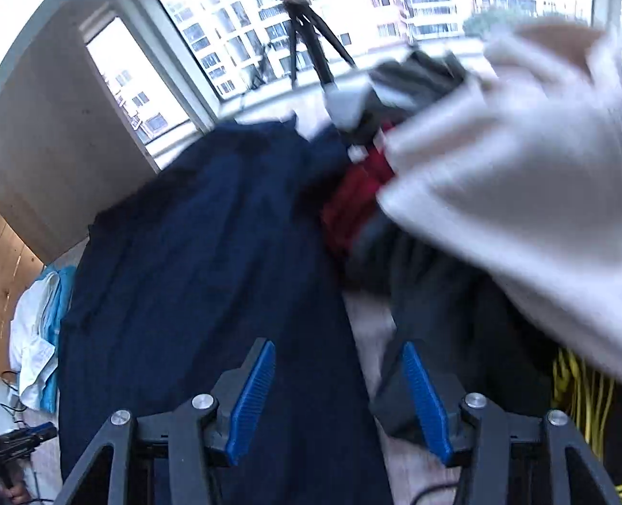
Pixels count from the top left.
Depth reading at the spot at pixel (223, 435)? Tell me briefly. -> Its depth is about 64mm.
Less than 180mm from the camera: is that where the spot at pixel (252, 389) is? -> yep
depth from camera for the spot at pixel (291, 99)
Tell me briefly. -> 504mm.
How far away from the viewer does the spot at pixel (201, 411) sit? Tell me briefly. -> The depth is 69mm.
